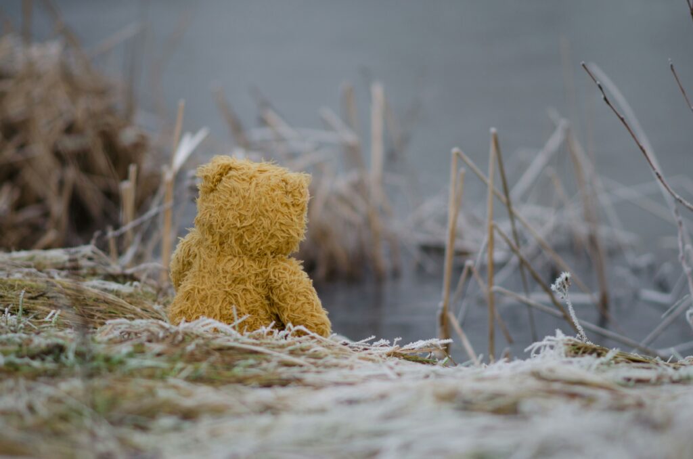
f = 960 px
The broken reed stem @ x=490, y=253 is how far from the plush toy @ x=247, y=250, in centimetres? 46.2
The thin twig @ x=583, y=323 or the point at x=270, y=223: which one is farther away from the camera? thin twig @ x=583, y=323
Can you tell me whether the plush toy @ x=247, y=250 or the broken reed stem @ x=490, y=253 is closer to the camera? plush toy
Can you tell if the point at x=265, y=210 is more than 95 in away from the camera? Nope
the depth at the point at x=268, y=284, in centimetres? 115.3
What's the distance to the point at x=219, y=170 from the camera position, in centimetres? 113.2
